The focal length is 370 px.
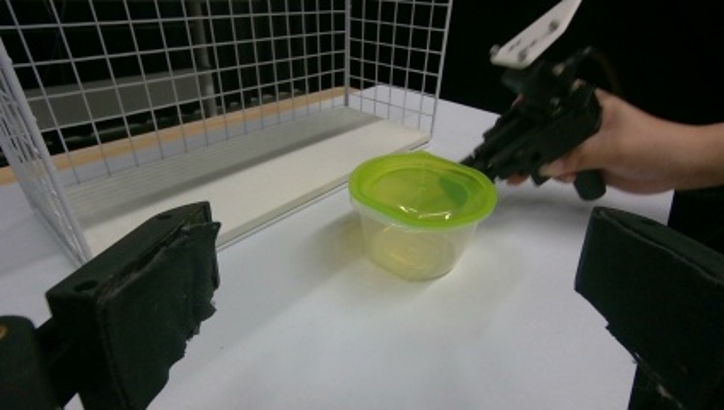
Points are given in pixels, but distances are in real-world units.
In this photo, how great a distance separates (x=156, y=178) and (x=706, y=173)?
18.71 inches

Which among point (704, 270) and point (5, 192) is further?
point (5, 192)

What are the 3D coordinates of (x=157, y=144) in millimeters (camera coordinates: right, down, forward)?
(-230, -69, 415)

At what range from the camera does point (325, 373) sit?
20.6cm

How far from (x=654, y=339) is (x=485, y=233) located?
0.266m

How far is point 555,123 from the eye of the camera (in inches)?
11.14

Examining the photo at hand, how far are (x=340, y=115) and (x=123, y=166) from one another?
279 millimetres

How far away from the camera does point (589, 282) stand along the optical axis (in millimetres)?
85

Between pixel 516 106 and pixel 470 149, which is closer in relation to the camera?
pixel 516 106

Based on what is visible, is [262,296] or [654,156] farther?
[654,156]

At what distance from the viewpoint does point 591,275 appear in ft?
0.279

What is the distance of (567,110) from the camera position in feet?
0.930

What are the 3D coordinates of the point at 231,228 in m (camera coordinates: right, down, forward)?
(-0.103, 0.018, 0.293)

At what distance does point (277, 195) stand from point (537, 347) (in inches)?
9.33

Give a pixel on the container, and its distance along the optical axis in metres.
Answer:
(422, 192), 0.278 metres

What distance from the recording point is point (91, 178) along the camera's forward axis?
13.48 inches

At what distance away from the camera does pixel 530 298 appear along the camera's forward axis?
0.870 feet

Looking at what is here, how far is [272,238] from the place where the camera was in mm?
307
